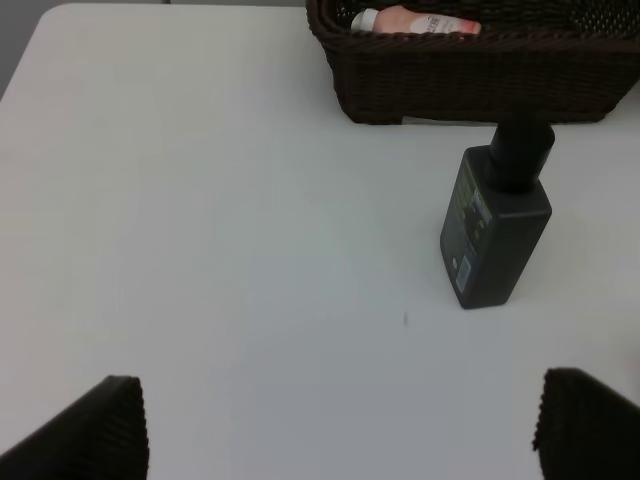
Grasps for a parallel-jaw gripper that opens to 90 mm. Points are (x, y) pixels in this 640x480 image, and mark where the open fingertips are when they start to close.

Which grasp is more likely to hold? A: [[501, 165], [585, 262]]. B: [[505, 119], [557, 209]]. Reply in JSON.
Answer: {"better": "B", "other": "finger_hits_object"}

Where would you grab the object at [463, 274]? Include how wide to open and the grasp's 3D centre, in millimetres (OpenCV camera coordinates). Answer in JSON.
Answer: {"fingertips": [[455, 139], [571, 202]], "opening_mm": 78, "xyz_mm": [115, -39, 364]}

